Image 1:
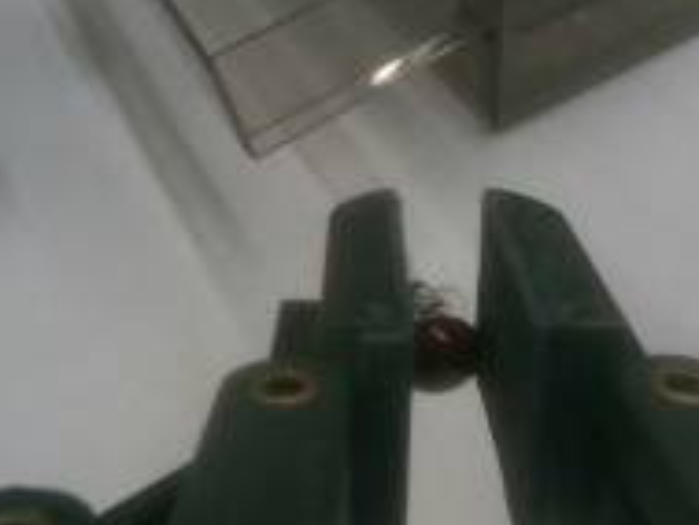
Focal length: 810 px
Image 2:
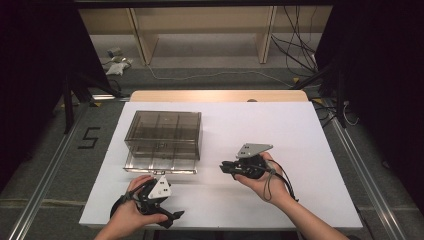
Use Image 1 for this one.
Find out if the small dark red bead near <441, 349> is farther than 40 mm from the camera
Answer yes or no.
yes

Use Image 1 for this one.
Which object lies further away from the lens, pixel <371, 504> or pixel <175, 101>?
That would be pixel <175, 101>.

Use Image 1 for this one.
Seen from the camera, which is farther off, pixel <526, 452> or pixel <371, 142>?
Farther: pixel <371, 142>

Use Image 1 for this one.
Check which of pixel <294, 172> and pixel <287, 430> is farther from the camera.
Pixel <294, 172> is more distant.

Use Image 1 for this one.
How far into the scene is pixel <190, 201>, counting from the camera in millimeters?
226 mm or so.

